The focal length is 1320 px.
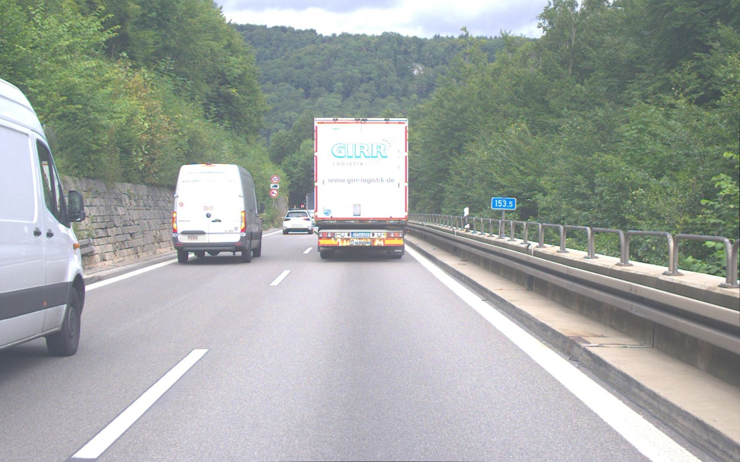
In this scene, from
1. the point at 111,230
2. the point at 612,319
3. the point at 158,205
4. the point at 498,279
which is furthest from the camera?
the point at 158,205

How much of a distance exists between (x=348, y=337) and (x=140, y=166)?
2640cm

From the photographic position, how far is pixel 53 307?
11876 mm

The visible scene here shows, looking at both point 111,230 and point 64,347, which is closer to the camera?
point 64,347

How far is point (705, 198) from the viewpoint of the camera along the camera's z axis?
3109cm

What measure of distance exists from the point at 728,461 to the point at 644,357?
4.22 metres

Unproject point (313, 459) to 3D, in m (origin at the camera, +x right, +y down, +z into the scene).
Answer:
(-0.32, 1.39, 7.94)

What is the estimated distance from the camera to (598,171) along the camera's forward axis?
155ft

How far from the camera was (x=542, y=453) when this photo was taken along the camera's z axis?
8.18m

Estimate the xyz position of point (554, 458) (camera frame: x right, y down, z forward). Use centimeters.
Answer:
(114, 141, 805)

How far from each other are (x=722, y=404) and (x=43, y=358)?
5993mm

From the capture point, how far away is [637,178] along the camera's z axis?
3826cm

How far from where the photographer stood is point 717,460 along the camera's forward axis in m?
7.80

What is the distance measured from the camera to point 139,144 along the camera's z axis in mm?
40377

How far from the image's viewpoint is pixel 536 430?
29.9ft

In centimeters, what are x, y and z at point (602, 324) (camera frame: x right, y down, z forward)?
(276, 115, 1554)

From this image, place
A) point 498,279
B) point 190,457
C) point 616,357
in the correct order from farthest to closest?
1. point 498,279
2. point 616,357
3. point 190,457

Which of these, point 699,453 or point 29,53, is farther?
point 29,53

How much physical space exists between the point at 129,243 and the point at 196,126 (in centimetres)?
1640

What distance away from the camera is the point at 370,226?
3887cm

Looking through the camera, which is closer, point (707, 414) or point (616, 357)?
point (707, 414)

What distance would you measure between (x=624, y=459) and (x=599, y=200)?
37748 mm

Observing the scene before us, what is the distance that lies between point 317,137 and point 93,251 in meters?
7.60
